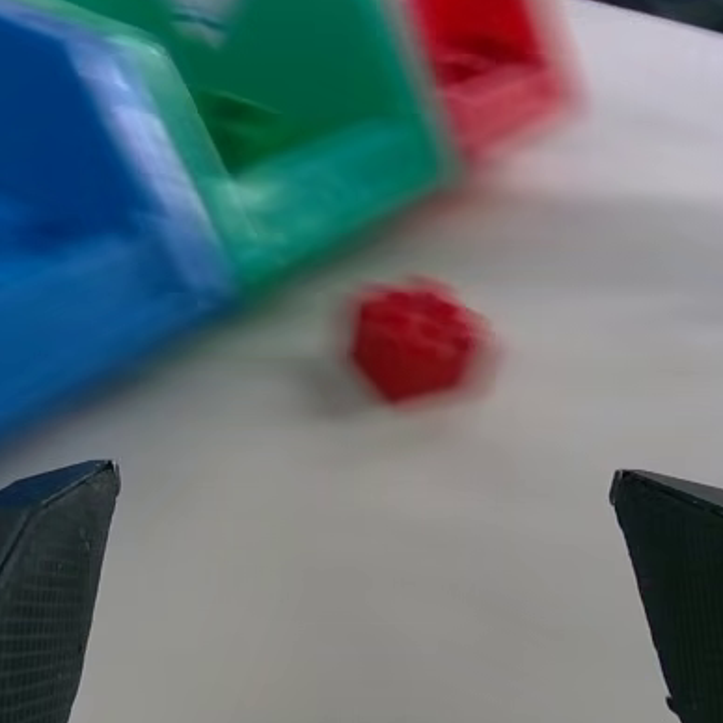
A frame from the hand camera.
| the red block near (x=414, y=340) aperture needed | 1.6 in |
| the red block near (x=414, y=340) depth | 8.0 in |
